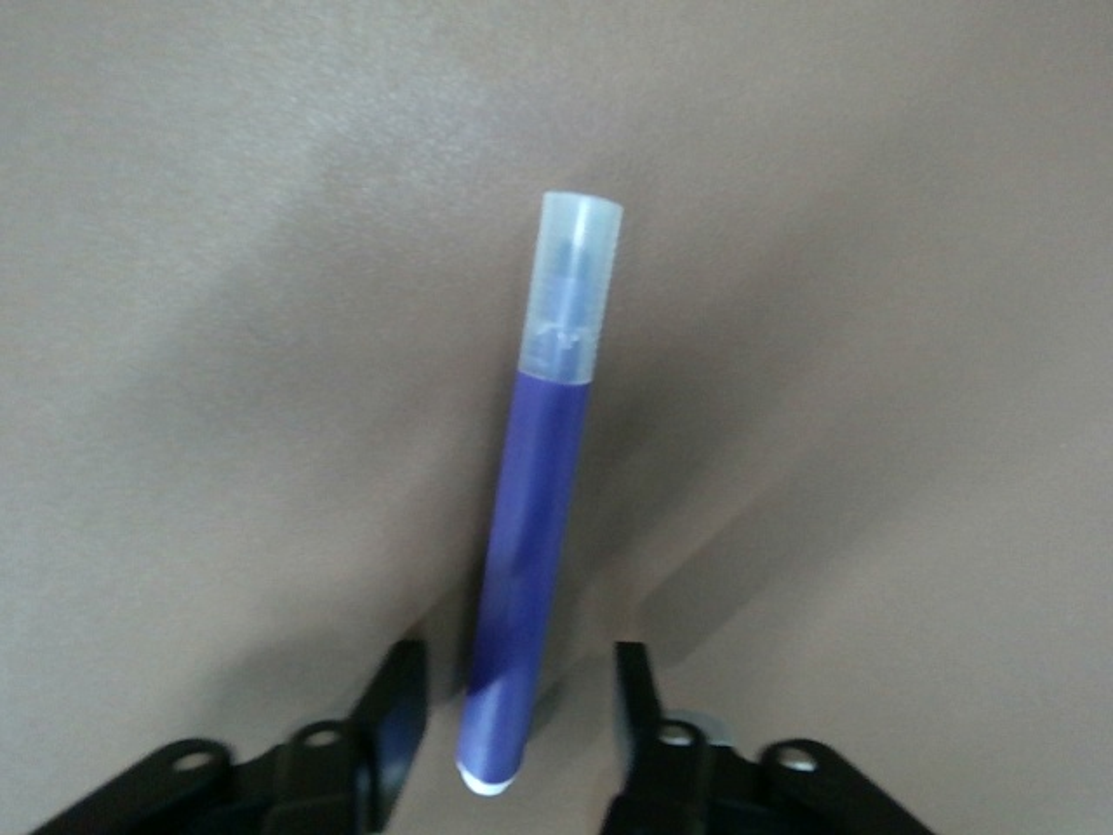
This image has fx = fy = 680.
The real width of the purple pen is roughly 1.5 cm.
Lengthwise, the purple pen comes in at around 13.0 cm.
